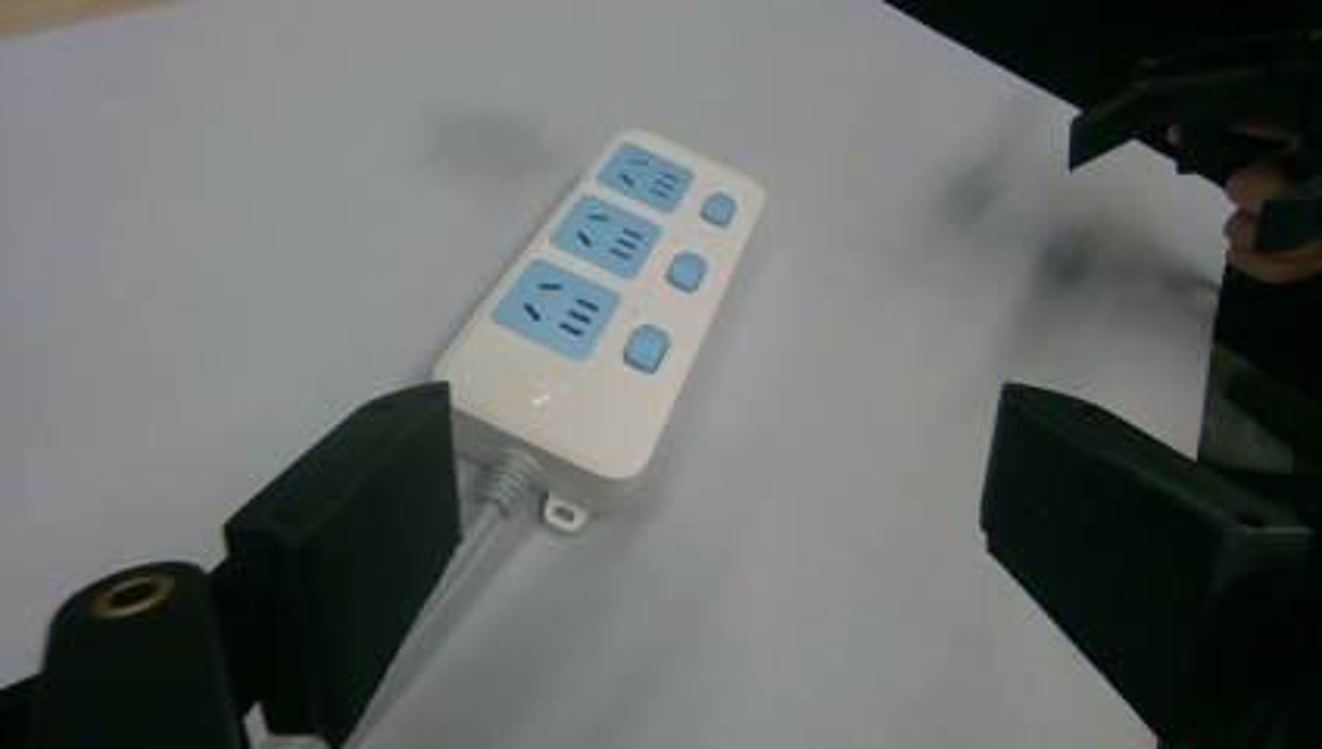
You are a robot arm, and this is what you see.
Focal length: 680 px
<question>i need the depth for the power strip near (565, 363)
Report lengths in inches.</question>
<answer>8.5 in</answer>
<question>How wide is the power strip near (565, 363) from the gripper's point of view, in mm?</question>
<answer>74 mm</answer>
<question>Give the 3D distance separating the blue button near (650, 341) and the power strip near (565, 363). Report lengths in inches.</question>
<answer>1.2 in</answer>
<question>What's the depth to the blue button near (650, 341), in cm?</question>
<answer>22.9 cm</answer>
